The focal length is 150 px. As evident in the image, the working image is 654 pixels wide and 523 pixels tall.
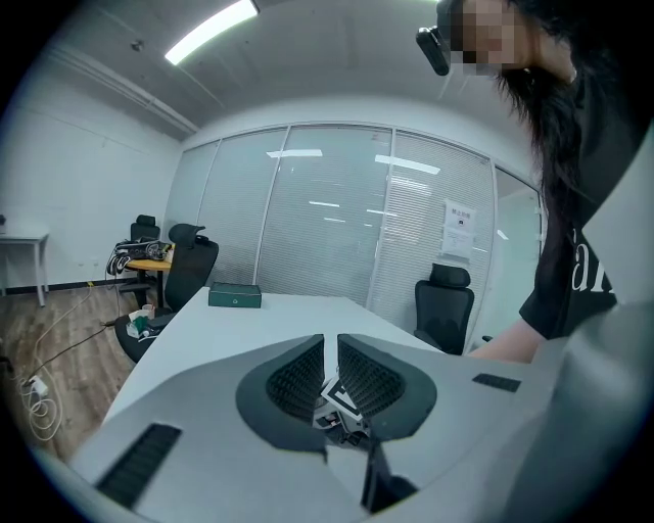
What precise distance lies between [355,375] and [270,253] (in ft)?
4.637

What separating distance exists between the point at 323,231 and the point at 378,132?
3.616 ft

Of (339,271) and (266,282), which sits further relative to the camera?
(266,282)

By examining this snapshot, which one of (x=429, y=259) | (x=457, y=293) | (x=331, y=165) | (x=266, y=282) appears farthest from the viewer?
(x=266, y=282)

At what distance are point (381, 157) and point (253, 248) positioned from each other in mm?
1449

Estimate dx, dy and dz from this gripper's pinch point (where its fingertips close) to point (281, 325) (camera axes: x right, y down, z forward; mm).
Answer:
(-194, 205, 467)

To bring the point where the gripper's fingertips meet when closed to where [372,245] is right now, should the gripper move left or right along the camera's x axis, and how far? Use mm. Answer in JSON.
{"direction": "right", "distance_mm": 350}

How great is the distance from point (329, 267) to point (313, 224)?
15.48 inches

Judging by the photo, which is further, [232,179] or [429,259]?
[232,179]

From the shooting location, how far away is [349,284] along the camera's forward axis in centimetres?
125.1

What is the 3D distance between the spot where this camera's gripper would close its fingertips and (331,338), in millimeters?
503

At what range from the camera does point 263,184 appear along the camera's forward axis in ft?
4.536

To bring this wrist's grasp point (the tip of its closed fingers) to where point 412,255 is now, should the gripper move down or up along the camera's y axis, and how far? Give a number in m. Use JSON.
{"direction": "up", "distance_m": 0.094}

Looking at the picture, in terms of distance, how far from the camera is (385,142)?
45.75 inches

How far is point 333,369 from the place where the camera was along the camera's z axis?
1.257 ft

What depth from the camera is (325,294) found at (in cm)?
128.9

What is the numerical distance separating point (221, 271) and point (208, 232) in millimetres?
498

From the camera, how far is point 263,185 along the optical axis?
1383 mm

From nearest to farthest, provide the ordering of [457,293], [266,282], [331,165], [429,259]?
1. [457,293]
2. [429,259]
3. [331,165]
4. [266,282]

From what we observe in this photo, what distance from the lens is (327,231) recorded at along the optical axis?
4.185ft

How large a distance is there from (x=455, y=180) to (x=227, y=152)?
2493 mm

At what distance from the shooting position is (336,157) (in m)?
1.247

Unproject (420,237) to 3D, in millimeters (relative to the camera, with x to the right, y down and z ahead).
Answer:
(748, -190, 1134)

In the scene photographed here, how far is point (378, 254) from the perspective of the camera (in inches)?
47.25

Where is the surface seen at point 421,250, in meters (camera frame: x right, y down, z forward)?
(0.754, -0.082, 1.134)

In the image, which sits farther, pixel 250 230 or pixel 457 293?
pixel 250 230

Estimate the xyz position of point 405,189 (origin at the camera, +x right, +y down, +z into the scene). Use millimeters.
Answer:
(646, -599, 1147)
